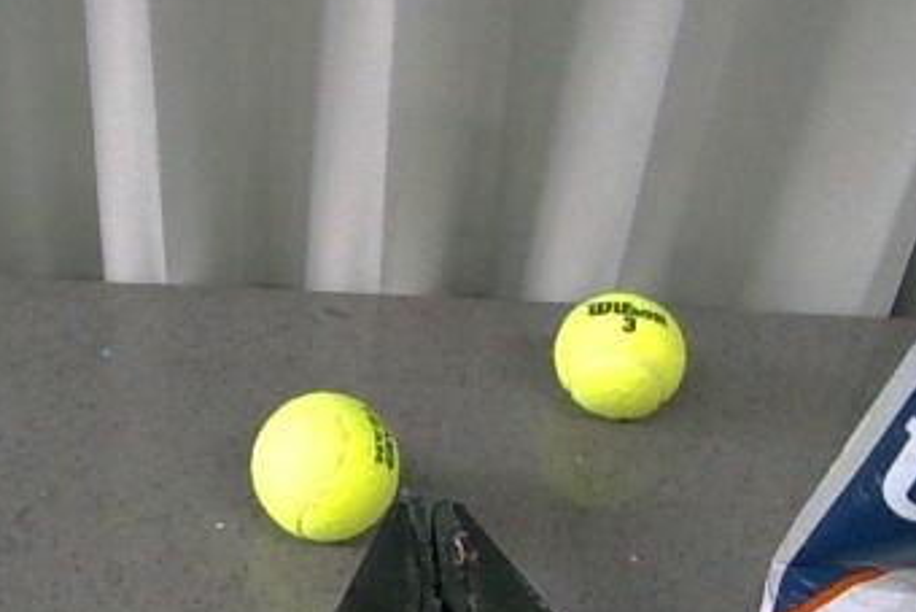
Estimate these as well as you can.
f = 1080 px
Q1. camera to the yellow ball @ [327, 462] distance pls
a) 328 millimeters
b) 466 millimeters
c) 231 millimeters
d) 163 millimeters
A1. b) 466 millimeters

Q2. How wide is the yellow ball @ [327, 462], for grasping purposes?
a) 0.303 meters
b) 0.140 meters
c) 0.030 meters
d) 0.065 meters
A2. d) 0.065 meters

